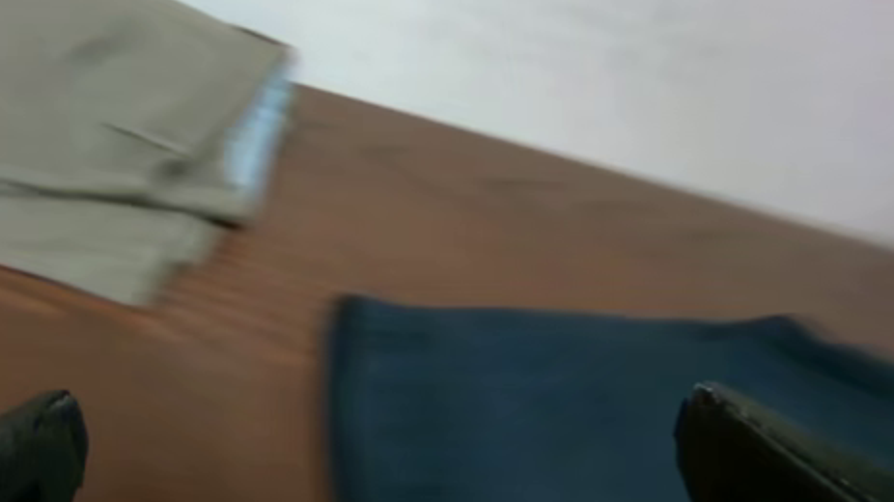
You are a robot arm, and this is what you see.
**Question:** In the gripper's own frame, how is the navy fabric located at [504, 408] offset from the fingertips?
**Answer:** right: 6.2 centimetres, then down: 16.4 centimetres, then forward: 16.9 centimetres

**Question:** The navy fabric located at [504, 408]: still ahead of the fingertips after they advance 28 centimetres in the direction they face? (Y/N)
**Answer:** N

